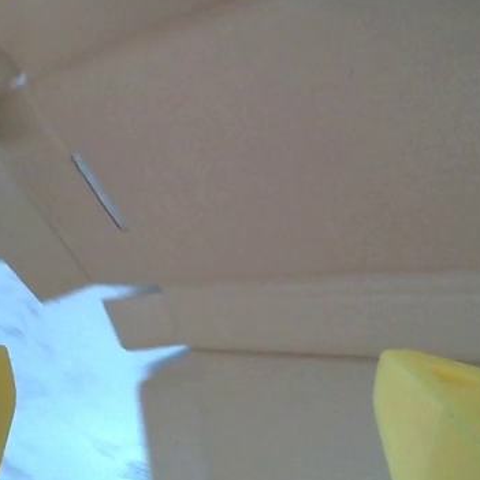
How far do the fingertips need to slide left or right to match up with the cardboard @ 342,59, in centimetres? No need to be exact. 6 cm to the right.
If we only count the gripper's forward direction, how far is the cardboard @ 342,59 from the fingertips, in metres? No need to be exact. 0.15 m.
